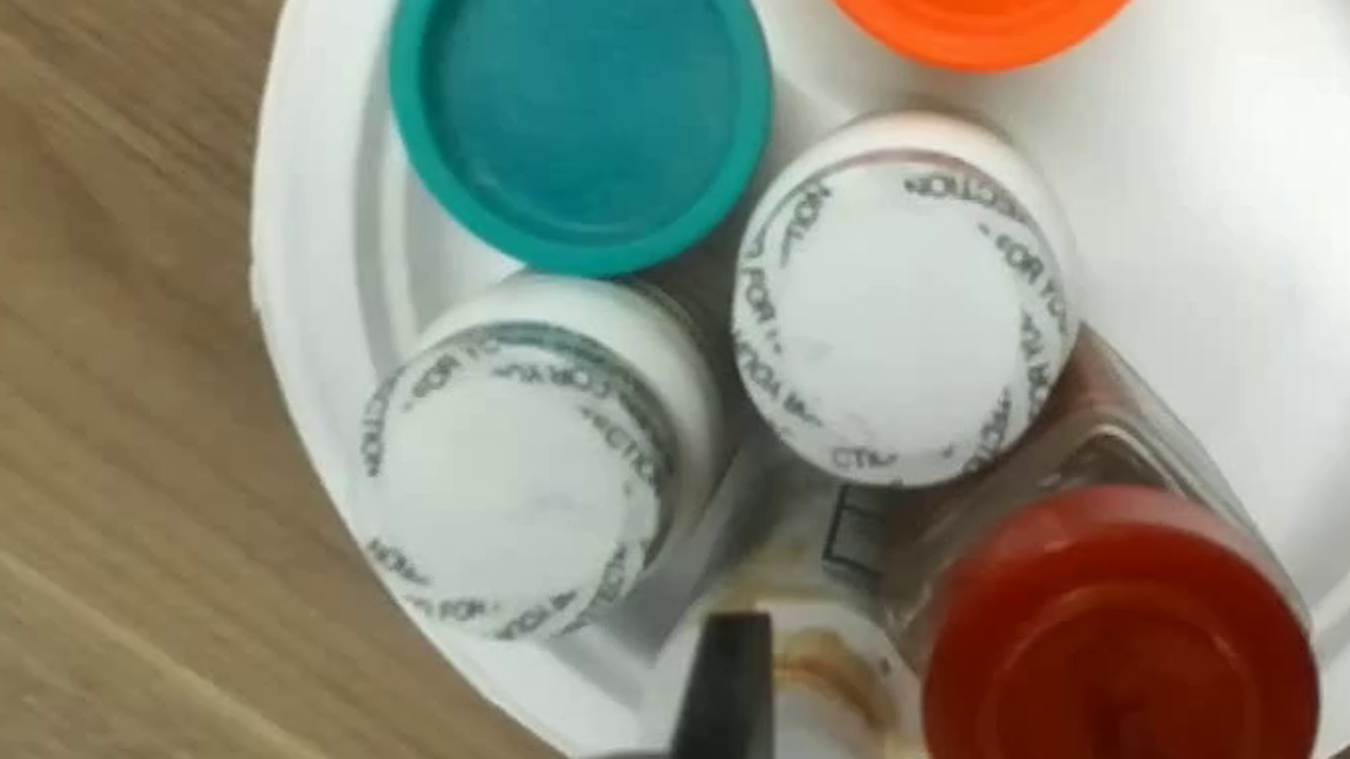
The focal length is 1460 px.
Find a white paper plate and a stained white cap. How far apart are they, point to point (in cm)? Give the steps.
White paper plate: pixel (1325, 138), depth ≈ 24.1 cm
Stained white cap: pixel (909, 314), depth ≈ 17.0 cm
Gap in the image plane ≈ 7.9 cm
Depth gap = 24.1 − 17.0 = 7.1 cm
Distance = √(gap in the image plane² + depth gap²) = √(7.9² + 7.1²) = 10.6 cm
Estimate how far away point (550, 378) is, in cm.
17.7
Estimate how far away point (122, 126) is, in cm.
25.4
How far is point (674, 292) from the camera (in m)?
0.213
